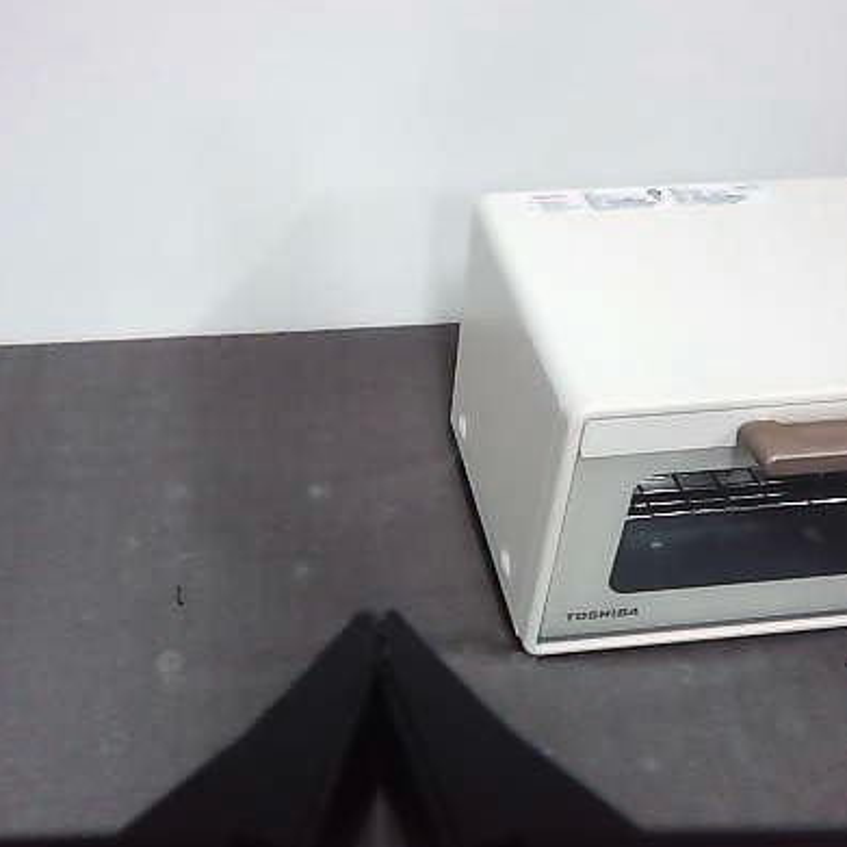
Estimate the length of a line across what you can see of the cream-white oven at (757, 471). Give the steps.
Real size ≈ 26.9 cm
Edge pixels: (746, 182), (764, 632)
Apparent size = √((764 - 746)² + (632 - 182)²) = 450 px
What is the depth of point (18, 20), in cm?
66.1
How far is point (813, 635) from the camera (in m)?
0.606
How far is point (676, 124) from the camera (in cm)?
77.0
